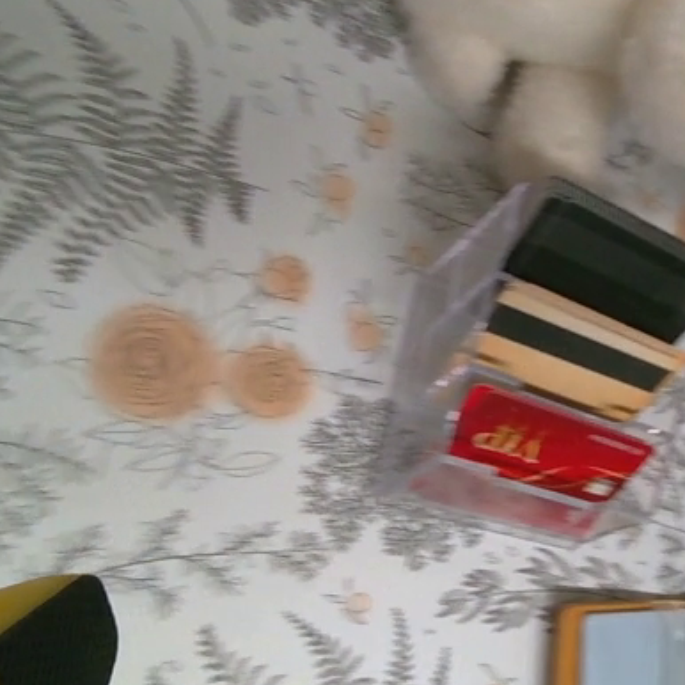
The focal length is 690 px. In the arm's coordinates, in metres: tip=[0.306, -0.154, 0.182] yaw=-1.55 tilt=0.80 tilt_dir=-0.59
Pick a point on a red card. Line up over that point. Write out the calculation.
Red card: at (538, 446)
Spot straight below the gripper: (197, 527)
Gap right in the image ≈ 0.119 m
Gap up in the image ≈ 0.027 m
Image right, in the arm's axes = (cos(yaw), sin(yaw)) = (cos(-1.55), sin(-1.55)) = (0.021, -1.000)
Image up, in the arm's axes = (-sin(yaw), cos(yaw)) = (1.000, 0.021)
Move = gap right × image right + gap up × image up = 0.119 × (0.021, -1.000) + 0.027 × (1.000, 0.021) = (0.029, -0.118) m
Target = tip + move = (0.306, -0.154) + (0.029, -0.118) = (0.335, -0.272) m
Length of the move = √(0.029² + (-0.118)²) = 0.122 m
Lined up to begin with (within 0.02 m)? 0.122 ≥ 0.02, so no
